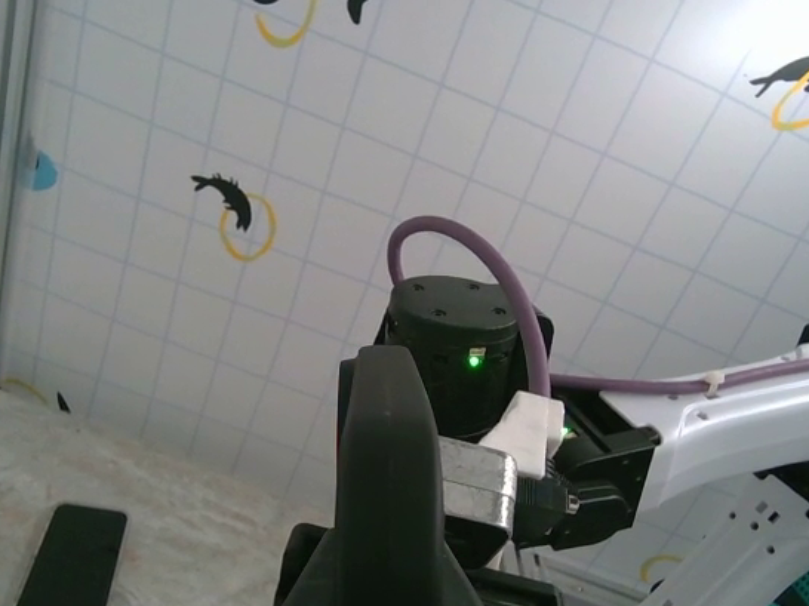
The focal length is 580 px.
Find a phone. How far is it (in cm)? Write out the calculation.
Pixel: (67, 588)
Opposite edges: (32, 564), (111, 584)
Apparent span = sqrt((111 - 32)**2 + (584 - 564)**2) = 81 px
Physical span ~ 7.0 cm
Depth = focal length * physical span / apparent span = 580 * 7.0 / 81 = 50.1 cm
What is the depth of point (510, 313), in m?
0.247
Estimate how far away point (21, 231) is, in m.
0.713
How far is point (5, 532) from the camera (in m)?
0.544
